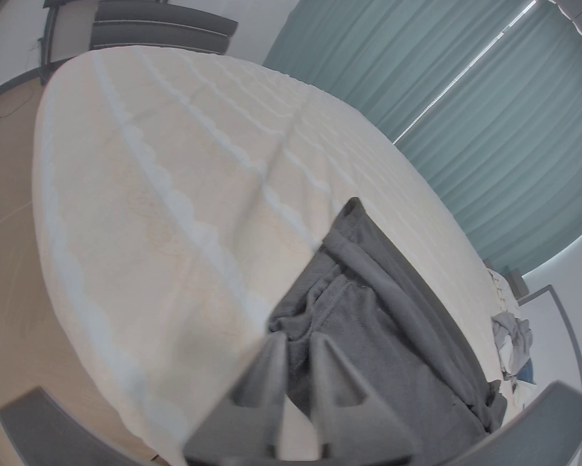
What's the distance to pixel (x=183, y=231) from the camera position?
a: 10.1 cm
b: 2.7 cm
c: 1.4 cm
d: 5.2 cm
a
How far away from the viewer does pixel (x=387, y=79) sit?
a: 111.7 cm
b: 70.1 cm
a
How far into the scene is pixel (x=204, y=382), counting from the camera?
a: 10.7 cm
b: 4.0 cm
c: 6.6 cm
c
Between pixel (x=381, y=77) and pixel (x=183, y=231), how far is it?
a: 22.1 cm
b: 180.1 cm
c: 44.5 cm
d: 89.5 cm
b
